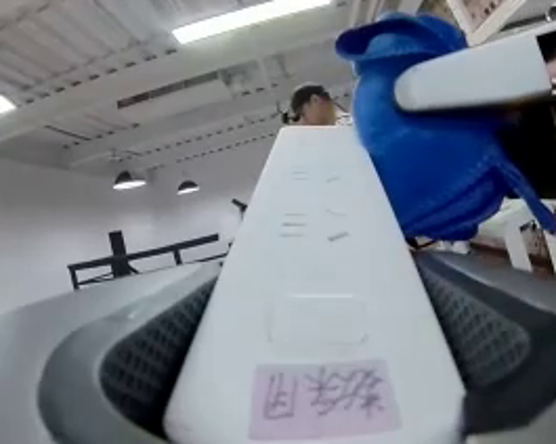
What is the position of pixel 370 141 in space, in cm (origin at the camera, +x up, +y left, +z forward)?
(4.1, -4.9, 15.8)

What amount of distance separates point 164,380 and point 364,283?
0.202ft

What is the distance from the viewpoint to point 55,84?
2929 mm

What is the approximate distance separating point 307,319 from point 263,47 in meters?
3.243

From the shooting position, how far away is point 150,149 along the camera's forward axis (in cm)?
490.9

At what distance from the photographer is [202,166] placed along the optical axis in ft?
16.130

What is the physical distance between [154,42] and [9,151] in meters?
2.662

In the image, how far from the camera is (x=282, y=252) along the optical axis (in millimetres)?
111

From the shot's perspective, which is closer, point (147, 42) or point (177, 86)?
point (147, 42)

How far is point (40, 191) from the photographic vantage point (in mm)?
4016

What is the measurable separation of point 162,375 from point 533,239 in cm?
272.8

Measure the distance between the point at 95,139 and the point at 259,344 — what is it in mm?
5197

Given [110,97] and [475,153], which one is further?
[110,97]

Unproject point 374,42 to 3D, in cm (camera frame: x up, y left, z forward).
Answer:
(9.8, -5.5, 15.3)

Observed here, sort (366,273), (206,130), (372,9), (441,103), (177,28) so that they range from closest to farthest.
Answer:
(366,273) < (441,103) < (177,28) < (372,9) < (206,130)

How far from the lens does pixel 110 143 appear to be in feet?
14.363

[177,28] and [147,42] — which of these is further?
[147,42]

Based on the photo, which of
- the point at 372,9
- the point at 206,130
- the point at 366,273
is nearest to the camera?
the point at 366,273

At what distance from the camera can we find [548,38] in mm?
92

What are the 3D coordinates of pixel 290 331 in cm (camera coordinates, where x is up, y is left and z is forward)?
(-2.8, -0.3, 8.5)

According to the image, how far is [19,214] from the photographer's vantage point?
3.676 meters

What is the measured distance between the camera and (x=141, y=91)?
301.3cm

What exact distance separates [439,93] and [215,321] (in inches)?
5.10
